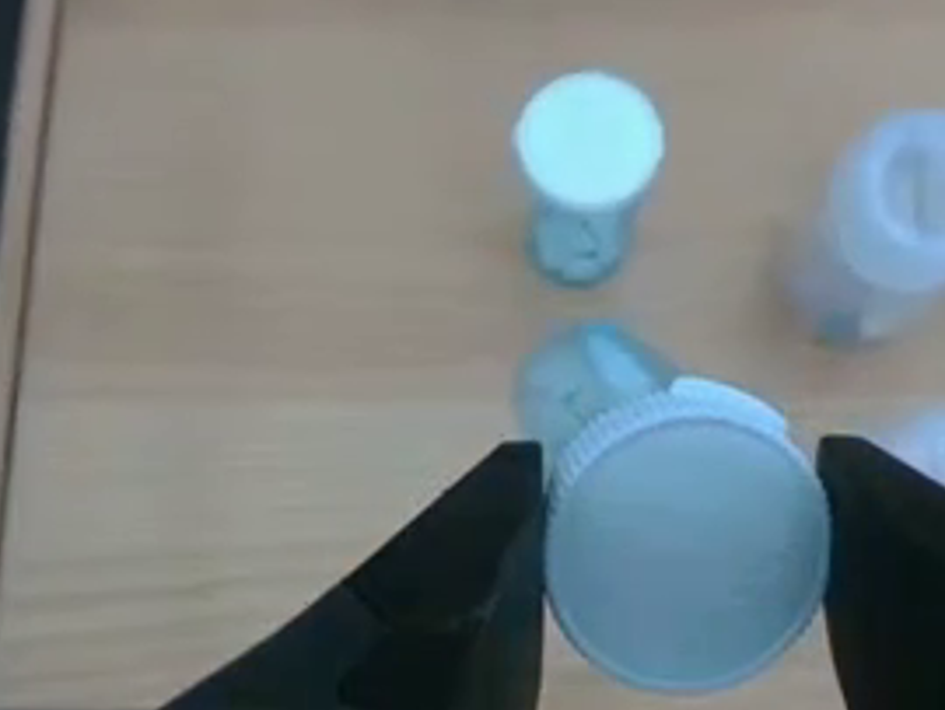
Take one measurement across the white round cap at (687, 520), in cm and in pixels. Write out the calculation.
Actual span ~ 2.7 cm
Opposite edges: (687, 379), (687, 690)
Span in pixels = 690 - 379 = 311 px
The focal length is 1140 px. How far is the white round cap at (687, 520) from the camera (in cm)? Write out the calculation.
Distance = focal length * actual span / span in pixels = 1140 * 2.7 / 311 = 9.9 cm
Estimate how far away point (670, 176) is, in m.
0.265
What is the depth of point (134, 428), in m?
0.246
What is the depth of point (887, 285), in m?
0.214
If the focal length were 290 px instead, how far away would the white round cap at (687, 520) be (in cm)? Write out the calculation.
Distance = focal length * actual span / span in pixels = 290 * 2.7 / 311 = 2.5 cm
